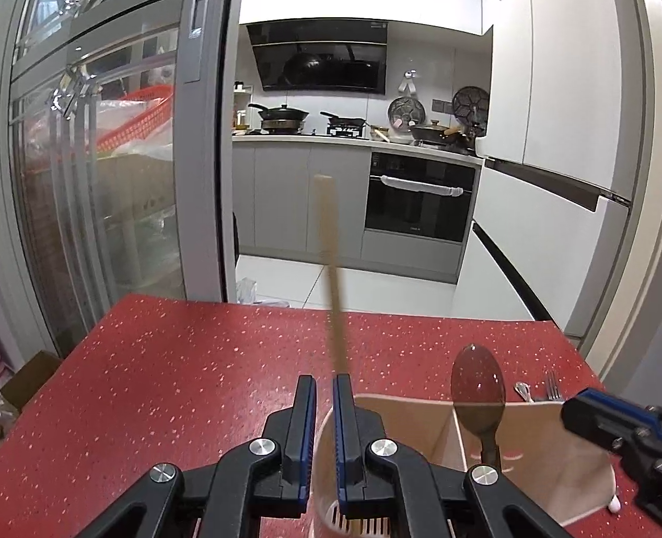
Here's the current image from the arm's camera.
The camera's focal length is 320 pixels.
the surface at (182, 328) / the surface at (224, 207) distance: 192 mm
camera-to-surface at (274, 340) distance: 409 mm
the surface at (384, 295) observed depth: 1739 mm
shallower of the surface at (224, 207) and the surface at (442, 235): The surface at (224, 207)
